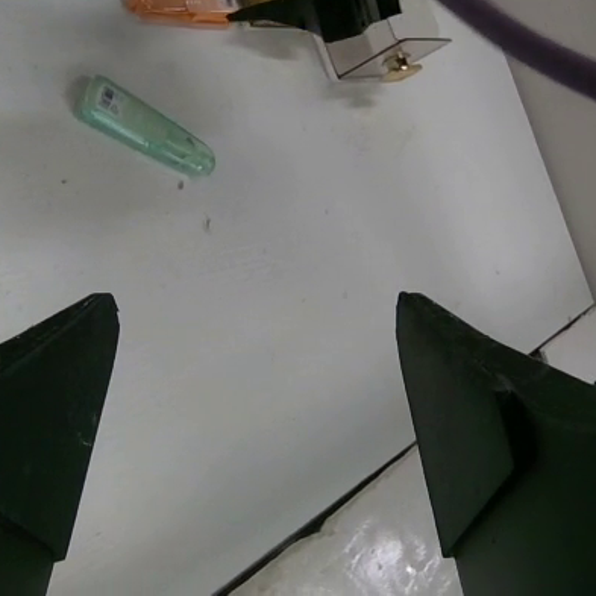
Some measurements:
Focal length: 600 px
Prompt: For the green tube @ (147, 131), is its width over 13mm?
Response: Yes.

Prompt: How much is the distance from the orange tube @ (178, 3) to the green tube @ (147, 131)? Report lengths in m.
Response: Approximately 0.10m.

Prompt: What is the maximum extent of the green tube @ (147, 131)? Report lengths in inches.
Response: Approximately 4in.

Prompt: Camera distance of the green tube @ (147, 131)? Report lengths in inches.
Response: Approximately 13in.

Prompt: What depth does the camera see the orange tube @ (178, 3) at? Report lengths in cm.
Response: Approximately 37cm.

